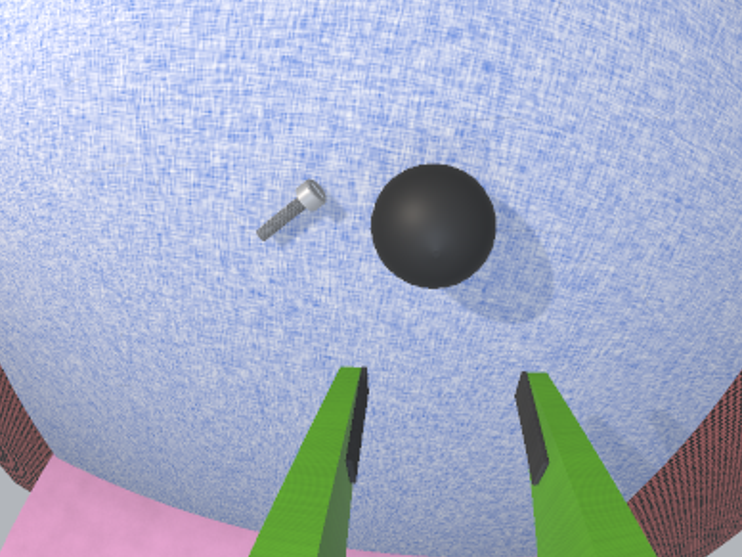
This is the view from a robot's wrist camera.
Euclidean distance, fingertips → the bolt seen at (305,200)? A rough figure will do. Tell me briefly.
Approximately 0.16 m.
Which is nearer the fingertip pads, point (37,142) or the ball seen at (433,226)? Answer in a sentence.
It's the ball seen at (433,226).
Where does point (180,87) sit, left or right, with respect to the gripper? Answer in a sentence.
I'd say left.
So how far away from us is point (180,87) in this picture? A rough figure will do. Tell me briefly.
Roughly 0.21 m from the viewpoint.
